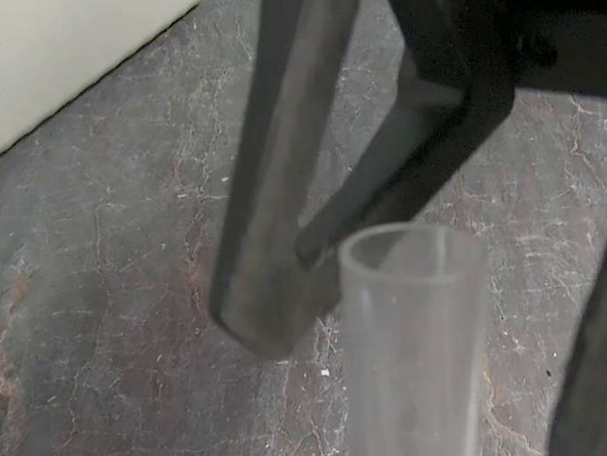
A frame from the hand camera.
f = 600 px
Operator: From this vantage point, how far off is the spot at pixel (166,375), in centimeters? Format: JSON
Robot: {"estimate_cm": 34.0}
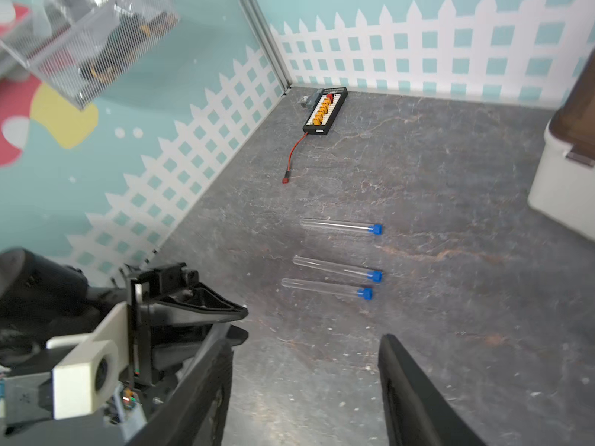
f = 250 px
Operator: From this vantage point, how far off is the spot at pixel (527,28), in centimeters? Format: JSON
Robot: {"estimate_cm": 38.8}
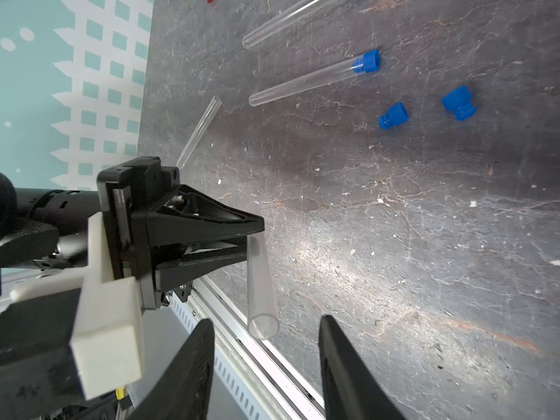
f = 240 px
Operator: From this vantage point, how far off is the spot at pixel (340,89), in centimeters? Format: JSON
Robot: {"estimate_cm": 24.5}
